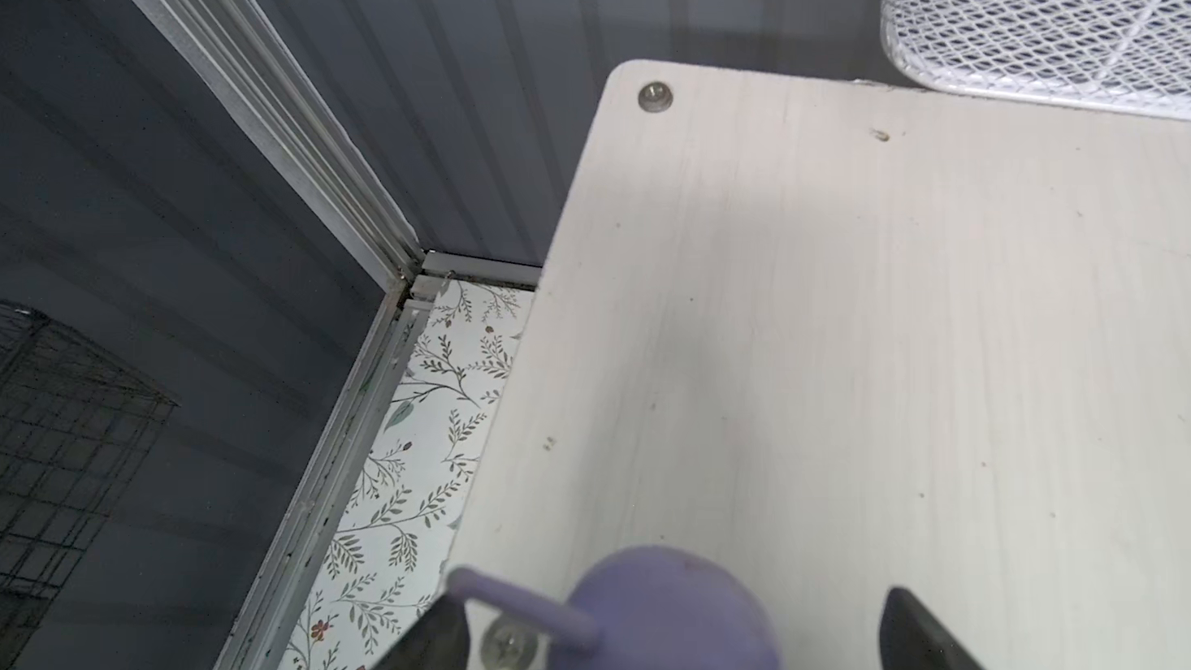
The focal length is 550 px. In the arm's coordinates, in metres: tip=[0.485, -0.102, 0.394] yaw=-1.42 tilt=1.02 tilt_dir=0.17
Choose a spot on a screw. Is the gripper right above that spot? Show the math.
Screw: at (506, 650)
Going straight down, the gripper lands at: (668, 625)
Error right in the picture ≈ -0.037 m
Error up in the picture ≈ -0.003 m
Picture right, in the arm's axes = (cos(yaw), sin(yaw)) = (cos(-1.42), sin(-1.42)) = (0.150, -0.989)
Picture up, in the arm's axes = (-sin(yaw), cos(yaw)) = (0.989, 0.150)
Move = error right × picture right + error up × picture up = -0.037 × (0.150, -0.989) + (-0.003) × (0.989, 0.150) = (-0.009, 0.036) m
Target = tip + move = (0.485, -0.102) + (-0.009, 0.036) = (0.476, -0.066) m
Length of the move = √((-0.009)² + 0.036²) = 0.037 m
Lined up (within 0.02 m)? 0.037 ≥ 0.02, so no
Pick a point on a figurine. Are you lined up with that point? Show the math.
Figurine: at (677, 657)
Going straight down, the gripper lands at: (668, 625)
Error right in the picture ≈ 0.002 m
Error up in the picture ≈ -0.004 m
Picture right, in the arm's axes = (cos(yaw), sin(yaw)) = (cos(-1.42), sin(-1.42)) = (0.150, -0.989)
Picture up, in the arm's axes = (-sin(yaw), cos(yaw)) = (0.989, 0.150)
Move = error right × picture right + error up × picture up = 0.002 × (0.150, -0.989) + (-0.004) × (0.989, 0.150) = (-0.004, -0.003) m
Target = tip + move = (0.485, -0.102) + (-0.004, -0.003) = (0.481, -0.105) m
Length of the move = √((-0.004)² + (-0.003)²) = 0.005 m
Lined up (within 0.02 m)? 0.005 < 0.02, so yes
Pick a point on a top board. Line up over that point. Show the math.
Top board: at (989, 412)
Going straight down, the gripper lands at: (668, 625)
Error right in the picture ≈ 0.082 m
Error up in the picture ≈ 0.046 m
Picture right, in the arm's axes = (cos(yaw), sin(yaw)) = (cos(-1.42), sin(-1.42)) = (0.150, -0.989)
Picture up, in the arm's axes = (-sin(yaw), cos(yaw)) = (0.989, 0.150)
Move = error right × picture right + error up × picture up = 0.082 × (0.150, -0.989) + 0.046 × (0.989, 0.150) = (0.058, -0.074) m
Target = tip + move = (0.485, -0.102) + (0.058, -0.074) = (0.543, -0.176) m
Length of the move = √(0.058² + (-0.074)²) = 0.094 m
Lined up to begin with (within 0.02 m)? 0.094 ≥ 0.02, so no
